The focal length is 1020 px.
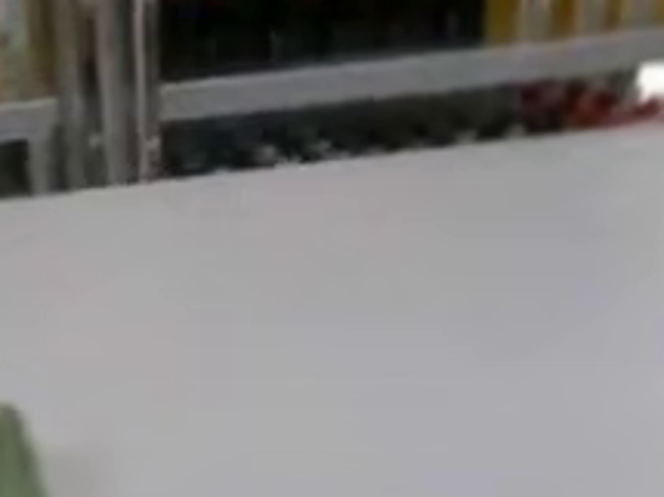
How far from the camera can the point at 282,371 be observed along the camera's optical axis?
379 mm

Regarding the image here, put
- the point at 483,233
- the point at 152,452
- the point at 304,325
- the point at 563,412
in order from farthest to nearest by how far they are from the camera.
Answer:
the point at 483,233 → the point at 304,325 → the point at 563,412 → the point at 152,452

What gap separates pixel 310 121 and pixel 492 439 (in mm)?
1105

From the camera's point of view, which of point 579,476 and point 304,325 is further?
point 304,325

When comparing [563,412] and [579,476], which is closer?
[579,476]

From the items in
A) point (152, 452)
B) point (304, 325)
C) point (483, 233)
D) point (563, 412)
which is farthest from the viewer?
point (483, 233)

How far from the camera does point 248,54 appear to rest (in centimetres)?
115.2

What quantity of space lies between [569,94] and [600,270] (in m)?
1.102

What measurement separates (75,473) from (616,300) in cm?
24.5

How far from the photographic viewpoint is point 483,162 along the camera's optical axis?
61.7cm

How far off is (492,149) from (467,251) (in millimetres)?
160

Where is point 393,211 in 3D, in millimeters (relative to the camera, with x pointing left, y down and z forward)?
(-28, -18, 543)

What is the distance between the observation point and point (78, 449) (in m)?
0.322

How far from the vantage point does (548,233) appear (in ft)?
1.724

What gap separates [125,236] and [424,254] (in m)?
0.141

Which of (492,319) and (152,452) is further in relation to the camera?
(492,319)

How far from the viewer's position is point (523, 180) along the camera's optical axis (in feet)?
1.939

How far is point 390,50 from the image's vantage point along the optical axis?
4.027ft

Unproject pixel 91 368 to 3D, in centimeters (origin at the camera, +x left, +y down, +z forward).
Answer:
(8.9, 4.5, 37.1)

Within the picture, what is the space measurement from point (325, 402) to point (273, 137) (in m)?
1.041

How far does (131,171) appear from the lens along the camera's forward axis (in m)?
0.998

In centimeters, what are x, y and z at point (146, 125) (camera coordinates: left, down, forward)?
(18.0, -12.0, 98.7)

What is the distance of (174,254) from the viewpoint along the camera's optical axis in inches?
18.68
